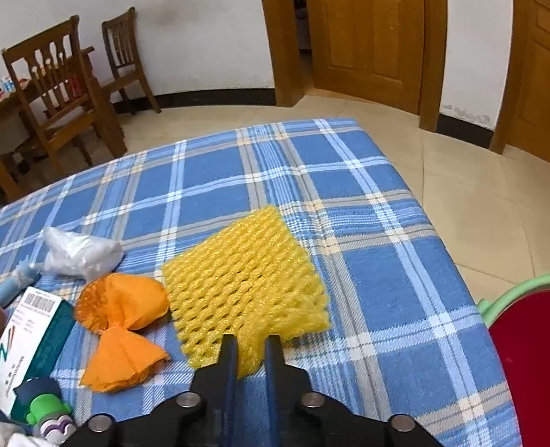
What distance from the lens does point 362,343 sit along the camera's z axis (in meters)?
0.13

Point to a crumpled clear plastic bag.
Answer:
(82, 253)

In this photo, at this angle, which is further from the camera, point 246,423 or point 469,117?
point 469,117

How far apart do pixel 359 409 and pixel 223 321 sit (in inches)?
2.92

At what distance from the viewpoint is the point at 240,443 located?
3.85 inches

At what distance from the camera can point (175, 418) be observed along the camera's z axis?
0.06 metres

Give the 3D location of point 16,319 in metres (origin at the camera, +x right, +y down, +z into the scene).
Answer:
(-0.178, 0.058, 0.132)

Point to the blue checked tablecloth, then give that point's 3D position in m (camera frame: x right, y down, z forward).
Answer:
(307,173), at (0.026, -0.041, 0.231)

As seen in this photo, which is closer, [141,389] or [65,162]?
[141,389]

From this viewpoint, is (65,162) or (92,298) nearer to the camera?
(92,298)

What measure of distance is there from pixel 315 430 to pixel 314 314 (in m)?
0.06

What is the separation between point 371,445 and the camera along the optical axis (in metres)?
0.06

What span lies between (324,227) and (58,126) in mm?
1505

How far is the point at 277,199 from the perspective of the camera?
212 mm

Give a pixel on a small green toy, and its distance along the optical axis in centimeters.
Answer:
(47, 412), 9.0 centimeters

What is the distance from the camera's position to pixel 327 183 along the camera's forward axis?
22.1 cm

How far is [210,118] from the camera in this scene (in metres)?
1.78

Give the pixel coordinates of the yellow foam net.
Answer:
(246, 276)

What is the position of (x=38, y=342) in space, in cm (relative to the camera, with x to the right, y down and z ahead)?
(-14.1, 6.5, 11.9)

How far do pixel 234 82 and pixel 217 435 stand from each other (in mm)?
2012

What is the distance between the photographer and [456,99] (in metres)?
1.25

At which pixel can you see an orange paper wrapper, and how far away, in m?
[124, 304], 0.134 m
